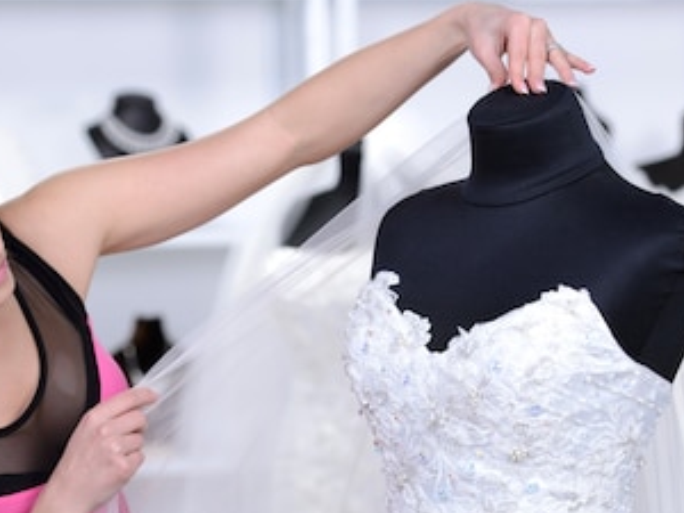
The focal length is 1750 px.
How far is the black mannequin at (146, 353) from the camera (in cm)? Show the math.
Endpoints: (120, 366), (164, 322)
Physical span ~ 14.9 cm
Apparent span = sqrt((164 - 120)**2 + (366 - 322)**2) = 62 px
Depth = focal length * physical span / apparent span = 1750 * 14.9 / 62 = 420.6 cm
